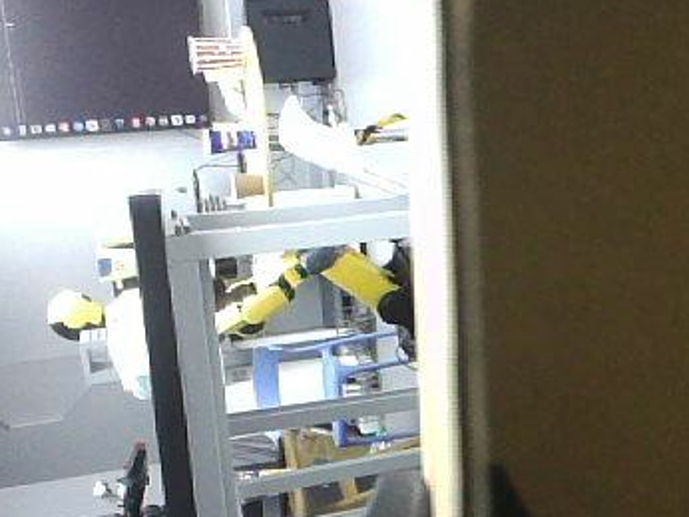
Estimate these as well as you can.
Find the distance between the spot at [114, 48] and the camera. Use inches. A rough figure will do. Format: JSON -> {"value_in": 230}
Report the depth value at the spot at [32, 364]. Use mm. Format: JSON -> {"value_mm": 6044}
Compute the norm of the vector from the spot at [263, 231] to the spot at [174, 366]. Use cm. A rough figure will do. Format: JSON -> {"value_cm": 30}
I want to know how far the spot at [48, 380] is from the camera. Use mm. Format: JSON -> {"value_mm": 6073}
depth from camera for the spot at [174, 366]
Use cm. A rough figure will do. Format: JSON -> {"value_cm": 169}
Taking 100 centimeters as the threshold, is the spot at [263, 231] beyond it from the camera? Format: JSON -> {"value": true}
